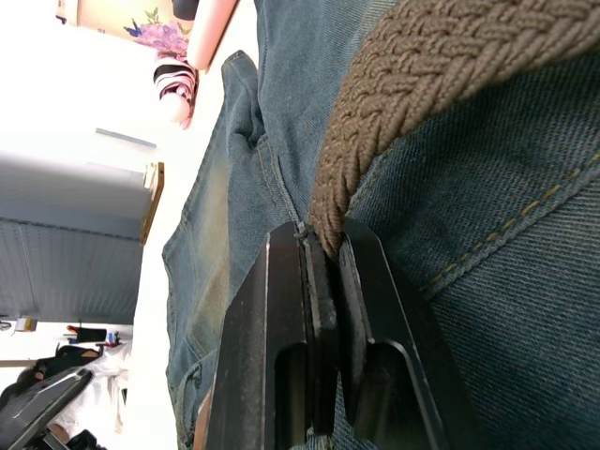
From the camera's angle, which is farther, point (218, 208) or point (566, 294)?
point (218, 208)

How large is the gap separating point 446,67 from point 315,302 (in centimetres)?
4.6

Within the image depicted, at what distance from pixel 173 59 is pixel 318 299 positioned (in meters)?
0.581

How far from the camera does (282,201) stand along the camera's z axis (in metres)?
0.178

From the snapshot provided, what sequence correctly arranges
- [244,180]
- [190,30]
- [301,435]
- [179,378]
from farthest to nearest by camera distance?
1. [190,30]
2. [179,378]
3. [244,180]
4. [301,435]

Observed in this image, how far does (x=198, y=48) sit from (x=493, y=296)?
0.492 m

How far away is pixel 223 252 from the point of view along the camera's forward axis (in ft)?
0.916

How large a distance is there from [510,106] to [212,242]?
0.912 ft

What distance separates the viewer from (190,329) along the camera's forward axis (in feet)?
1.008

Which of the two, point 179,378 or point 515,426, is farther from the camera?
point 179,378

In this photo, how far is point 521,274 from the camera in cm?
7.4

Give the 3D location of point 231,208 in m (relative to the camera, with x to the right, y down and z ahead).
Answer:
(-0.040, -0.005, 0.217)

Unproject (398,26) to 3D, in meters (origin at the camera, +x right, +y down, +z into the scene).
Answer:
(0.019, -0.036, 0.070)

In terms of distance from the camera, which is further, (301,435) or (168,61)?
(168,61)

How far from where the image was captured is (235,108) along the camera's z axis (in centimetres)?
25.2

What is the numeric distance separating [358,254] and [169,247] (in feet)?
1.421

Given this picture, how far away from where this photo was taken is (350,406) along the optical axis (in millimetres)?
64

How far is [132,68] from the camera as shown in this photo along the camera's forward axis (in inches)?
25.79

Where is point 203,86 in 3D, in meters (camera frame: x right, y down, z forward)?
(-0.133, -0.181, 0.509)

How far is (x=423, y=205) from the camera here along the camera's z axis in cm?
9.4

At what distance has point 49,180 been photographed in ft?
2.820

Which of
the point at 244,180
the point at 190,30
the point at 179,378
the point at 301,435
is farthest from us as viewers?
the point at 190,30

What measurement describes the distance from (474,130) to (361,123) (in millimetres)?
28
